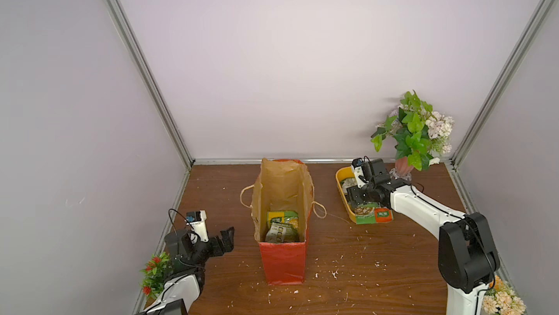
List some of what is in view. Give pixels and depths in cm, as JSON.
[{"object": "small red flower plant", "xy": [158, 269], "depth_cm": 75.7}, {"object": "green plant in glass vase", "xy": [414, 127], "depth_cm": 88.8}]
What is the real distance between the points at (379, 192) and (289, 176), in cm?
32.9
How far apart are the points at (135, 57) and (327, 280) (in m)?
0.930
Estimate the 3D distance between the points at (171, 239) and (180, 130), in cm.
62.1
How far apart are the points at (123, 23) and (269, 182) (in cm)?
62.9
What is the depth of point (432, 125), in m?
0.918
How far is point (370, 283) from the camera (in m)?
0.895
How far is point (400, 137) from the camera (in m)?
0.908
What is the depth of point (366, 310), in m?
0.844
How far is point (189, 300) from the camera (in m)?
0.581
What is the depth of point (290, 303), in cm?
85.5
